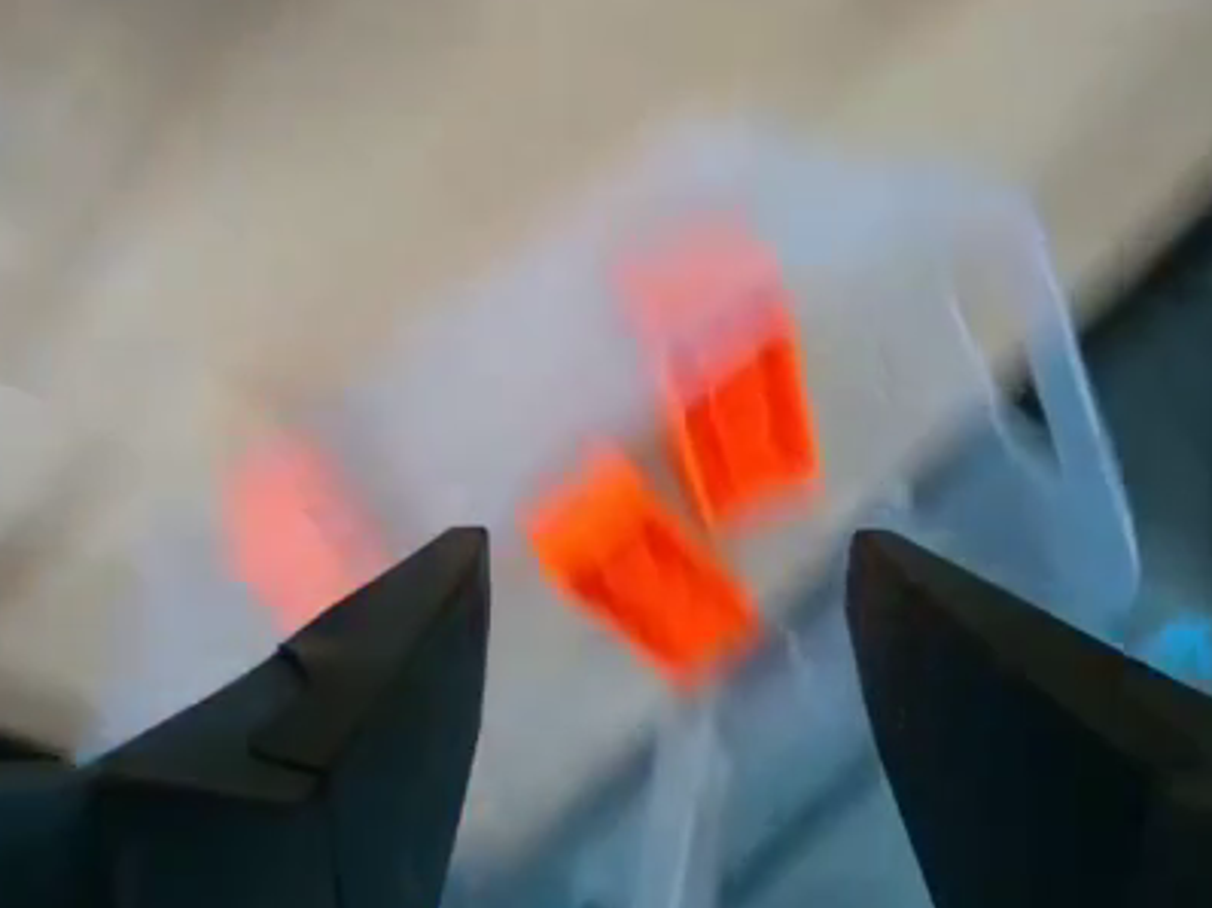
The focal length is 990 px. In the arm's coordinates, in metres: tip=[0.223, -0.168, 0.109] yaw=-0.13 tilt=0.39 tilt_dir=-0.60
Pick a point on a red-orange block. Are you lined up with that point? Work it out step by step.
Red-orange block: pixel (704, 290)
Spot straight below the gripper: (440, 223)
Offset right in the picture ≈ 0.064 m
Offset up in the picture ≈ -0.025 m
Picture right, in the arm's axes = (cos(yaw), sin(yaw)) = (cos(-0.13), sin(-0.13)) = (0.992, -0.130)
Picture up, in the arm's axes = (-sin(yaw), cos(yaw)) = (0.130, 0.992)
Move = offset right * picture right + offset up * picture up = 0.064 * (0.992, -0.130) + (-0.025) * (0.130, 0.992) = (0.060, -0.033) m
Target = tip + move = (0.223, -0.168) + (0.060, -0.033) = (0.283, -0.201) m
Distance to move = sqrt(0.060^2 + (-0.033)^2) = 0.068 m
Lined up (within 0.02 m)? 0.068 >= 0.02, so no
